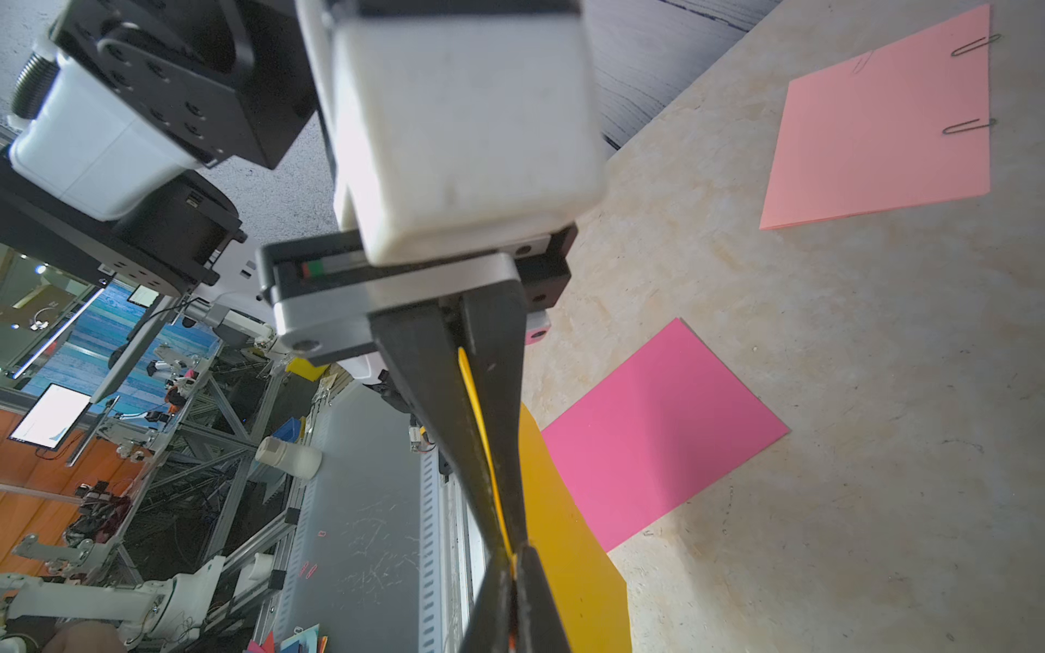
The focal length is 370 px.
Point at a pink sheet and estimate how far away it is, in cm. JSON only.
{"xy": [669, 425], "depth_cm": 34.5}
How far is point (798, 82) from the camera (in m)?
0.426
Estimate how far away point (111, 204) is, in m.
0.246
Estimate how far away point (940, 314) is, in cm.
25.7
